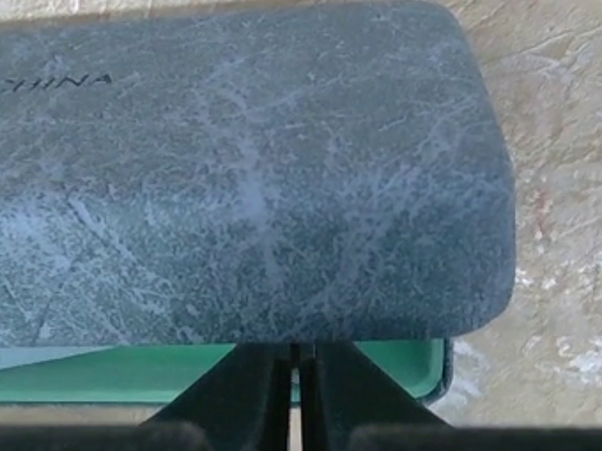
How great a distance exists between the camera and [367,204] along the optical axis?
6.2 centimetres

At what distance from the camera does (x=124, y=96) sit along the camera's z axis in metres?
0.086

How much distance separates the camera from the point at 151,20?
0.118 metres

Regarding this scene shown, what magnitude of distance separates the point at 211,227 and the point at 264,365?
42 mm

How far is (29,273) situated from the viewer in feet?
0.221

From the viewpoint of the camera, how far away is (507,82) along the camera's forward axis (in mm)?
137

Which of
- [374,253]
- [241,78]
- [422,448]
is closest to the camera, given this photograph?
[422,448]

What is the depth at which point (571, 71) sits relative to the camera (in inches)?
5.31

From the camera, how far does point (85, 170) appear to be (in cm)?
6.9

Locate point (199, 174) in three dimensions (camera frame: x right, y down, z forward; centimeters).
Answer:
(-1.0, -0.5, 6.6)

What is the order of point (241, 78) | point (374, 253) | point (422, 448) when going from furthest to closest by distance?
point (241, 78) > point (374, 253) > point (422, 448)

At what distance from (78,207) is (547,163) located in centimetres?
10.5

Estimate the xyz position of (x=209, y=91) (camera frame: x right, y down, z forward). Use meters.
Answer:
(-0.011, -0.016, 0.085)

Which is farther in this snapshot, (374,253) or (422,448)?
(374,253)

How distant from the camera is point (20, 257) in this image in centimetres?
6.6

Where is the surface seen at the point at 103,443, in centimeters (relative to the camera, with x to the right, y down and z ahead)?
(-1.0, 1.1, 3.4)

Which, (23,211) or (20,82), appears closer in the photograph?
(23,211)

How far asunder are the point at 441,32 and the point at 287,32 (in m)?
0.023

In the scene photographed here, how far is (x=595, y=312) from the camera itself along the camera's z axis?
0.152 meters

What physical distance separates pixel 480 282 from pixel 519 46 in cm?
8.3

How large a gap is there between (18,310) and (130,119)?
24mm

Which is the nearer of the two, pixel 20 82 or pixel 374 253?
pixel 374 253

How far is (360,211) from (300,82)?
0.028m
